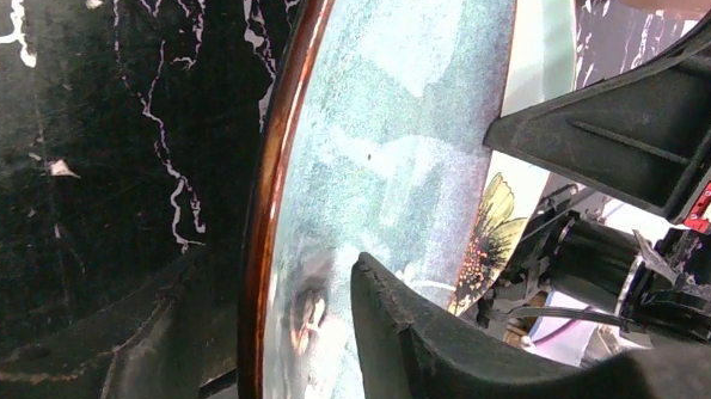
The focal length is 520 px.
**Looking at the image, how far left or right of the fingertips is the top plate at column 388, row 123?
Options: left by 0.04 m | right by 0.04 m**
right by 0.04 m

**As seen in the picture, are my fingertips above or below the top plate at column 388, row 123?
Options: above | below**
below

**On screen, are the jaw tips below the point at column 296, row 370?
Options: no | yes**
no

